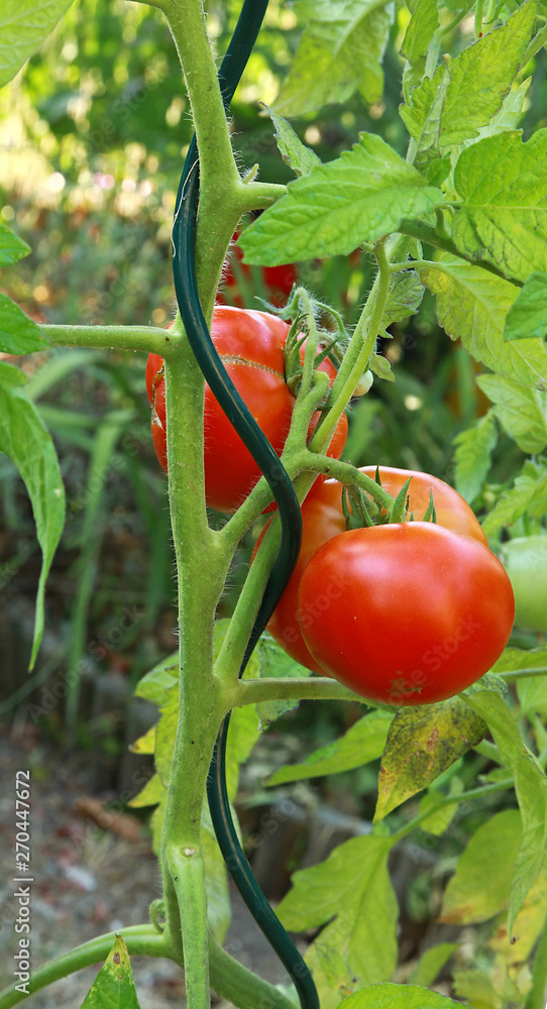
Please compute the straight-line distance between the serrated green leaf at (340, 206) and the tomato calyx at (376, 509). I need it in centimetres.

I'd say 11.6 cm.

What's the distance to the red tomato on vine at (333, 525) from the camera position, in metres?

0.431 m.

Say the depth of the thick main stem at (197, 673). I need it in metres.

0.393 m from the camera.

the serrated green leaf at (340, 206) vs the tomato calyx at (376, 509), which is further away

That's the tomato calyx.

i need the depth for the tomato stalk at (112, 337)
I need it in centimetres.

The depth is 37.2 cm.

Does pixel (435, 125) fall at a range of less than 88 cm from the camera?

Yes

